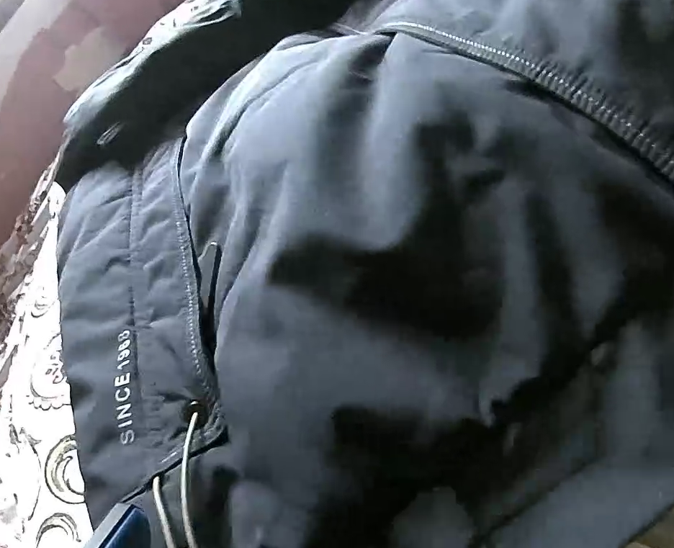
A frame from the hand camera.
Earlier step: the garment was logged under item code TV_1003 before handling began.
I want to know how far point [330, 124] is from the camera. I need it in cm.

I'd estimate 14.0 cm.

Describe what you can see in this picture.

A dark jacket fills most of the view, with stitched seams, a zip pull and pale elastic cords near its lower left edge. Small light lettering on it starts with the word SINCE. It lies on white fabric with a dark swirling pattern, and something blue pokes in at the bottom edge.

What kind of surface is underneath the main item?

White fabric with dark swirls

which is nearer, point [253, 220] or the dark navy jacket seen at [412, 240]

The dark navy jacket seen at [412, 240] is closest.

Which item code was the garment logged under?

The garment was logged under item code TV_1003.

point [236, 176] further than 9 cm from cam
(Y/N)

Y

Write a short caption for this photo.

A dark jacket with printed lettering and pale cords lies spread out on patterned cloth.

